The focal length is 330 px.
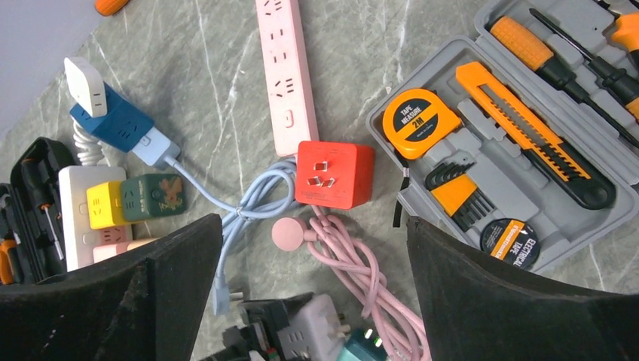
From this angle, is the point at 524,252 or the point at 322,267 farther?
the point at 322,267

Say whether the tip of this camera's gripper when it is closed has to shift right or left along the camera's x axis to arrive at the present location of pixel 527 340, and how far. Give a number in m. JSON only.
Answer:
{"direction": "right", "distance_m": 0.043}

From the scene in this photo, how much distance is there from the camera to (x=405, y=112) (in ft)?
1.004

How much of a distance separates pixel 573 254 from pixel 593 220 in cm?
3.5

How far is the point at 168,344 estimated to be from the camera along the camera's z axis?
0.097 m

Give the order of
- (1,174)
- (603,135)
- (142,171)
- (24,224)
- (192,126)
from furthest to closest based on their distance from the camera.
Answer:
1. (1,174)
2. (24,224)
3. (142,171)
4. (192,126)
5. (603,135)

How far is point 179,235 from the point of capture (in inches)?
4.34

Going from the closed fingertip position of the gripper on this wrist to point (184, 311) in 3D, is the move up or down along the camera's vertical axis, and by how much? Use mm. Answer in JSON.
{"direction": "down", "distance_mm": 26}

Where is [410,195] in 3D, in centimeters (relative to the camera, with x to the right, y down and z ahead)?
(7.8, 1.5, 30.1)

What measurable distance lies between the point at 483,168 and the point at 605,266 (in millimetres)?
123

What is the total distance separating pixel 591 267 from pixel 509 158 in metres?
0.110

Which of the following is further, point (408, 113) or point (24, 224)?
point (24, 224)

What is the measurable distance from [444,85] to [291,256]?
250 mm

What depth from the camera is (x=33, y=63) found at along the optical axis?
1.834 ft

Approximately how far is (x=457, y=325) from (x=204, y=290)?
0.091 m

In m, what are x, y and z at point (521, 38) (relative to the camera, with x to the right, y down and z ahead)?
(0.162, -0.116, 0.267)

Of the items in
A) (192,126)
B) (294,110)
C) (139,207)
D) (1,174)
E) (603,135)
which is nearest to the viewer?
(603,135)

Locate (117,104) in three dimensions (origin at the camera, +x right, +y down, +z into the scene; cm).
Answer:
(-25.5, -9.1, 39.8)

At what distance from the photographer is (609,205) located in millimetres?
251

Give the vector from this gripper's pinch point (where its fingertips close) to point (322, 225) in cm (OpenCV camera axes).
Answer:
(0.2, 3.1, 20.3)

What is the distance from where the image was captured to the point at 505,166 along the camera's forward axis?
11.26 inches

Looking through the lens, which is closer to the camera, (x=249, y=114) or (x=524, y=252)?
(x=524, y=252)

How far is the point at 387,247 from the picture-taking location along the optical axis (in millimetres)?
339

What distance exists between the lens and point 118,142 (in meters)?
0.426

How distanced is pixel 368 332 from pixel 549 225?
0.200m

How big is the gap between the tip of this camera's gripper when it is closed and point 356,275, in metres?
0.180

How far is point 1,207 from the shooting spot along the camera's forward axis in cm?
62.7
